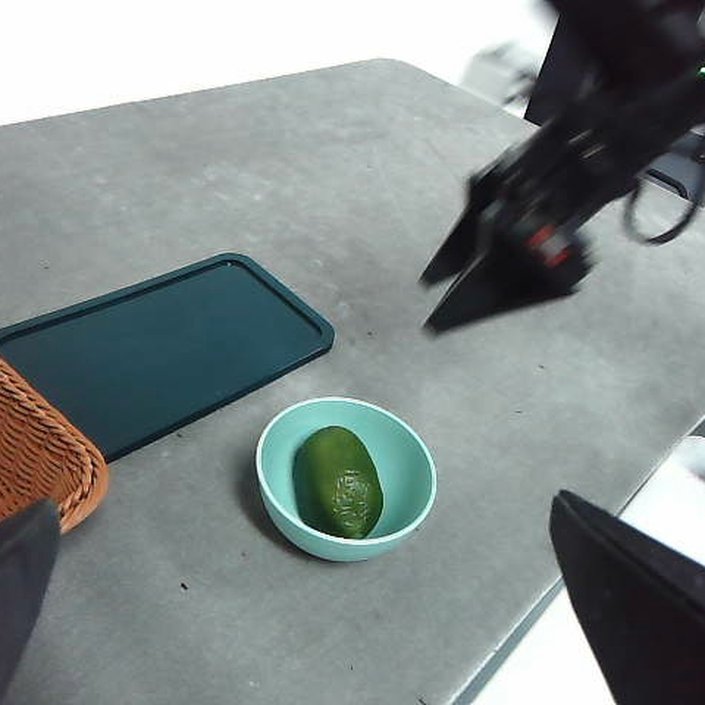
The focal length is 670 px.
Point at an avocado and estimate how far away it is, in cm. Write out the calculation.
Position in the image: (337, 485)
Edge pixels: (294, 482), (378, 482)
Size in the image = 378 - 294 = 84 px
Real size ≈ 6.0 cm
Distance from the camera = focal length × real size / size in the image = 670 × 6.0 / 84 = 47.9 cm
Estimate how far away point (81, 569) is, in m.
0.420
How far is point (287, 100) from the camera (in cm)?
101.0
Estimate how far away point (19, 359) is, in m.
0.537
